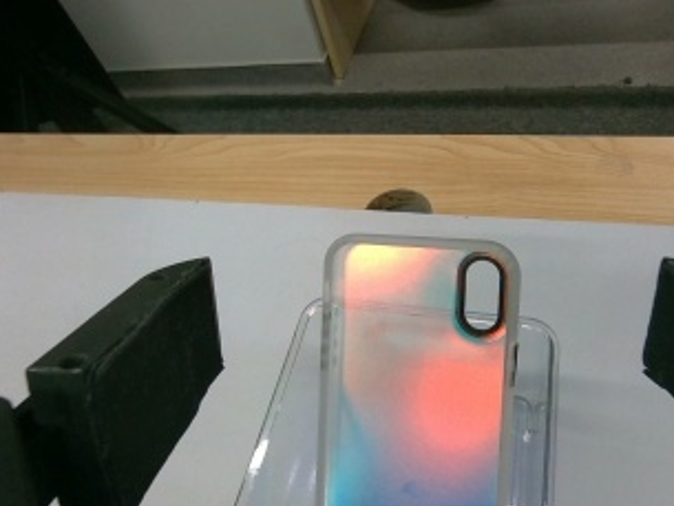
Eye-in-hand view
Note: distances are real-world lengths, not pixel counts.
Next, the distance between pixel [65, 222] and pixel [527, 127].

1.1 m.

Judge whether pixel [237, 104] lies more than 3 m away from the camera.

No.

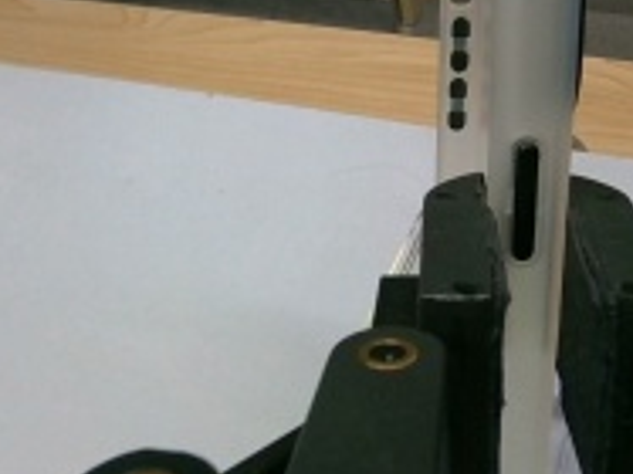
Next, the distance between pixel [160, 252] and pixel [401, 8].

1.3 m.

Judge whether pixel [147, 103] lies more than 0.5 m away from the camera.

No.

